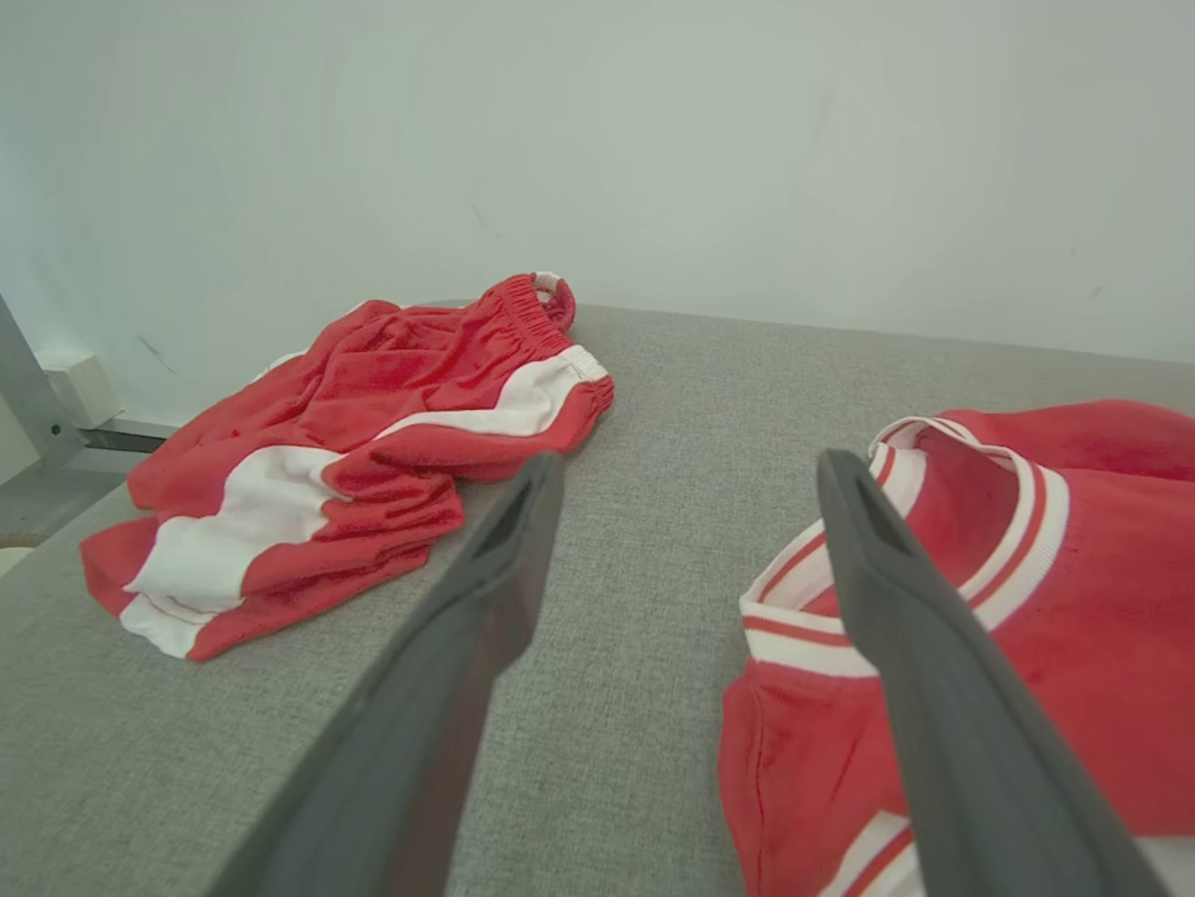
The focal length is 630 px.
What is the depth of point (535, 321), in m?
0.338
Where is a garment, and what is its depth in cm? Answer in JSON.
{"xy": [295, 489], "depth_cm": 23.7}
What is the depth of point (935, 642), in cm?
7.5
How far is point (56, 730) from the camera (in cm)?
19.9
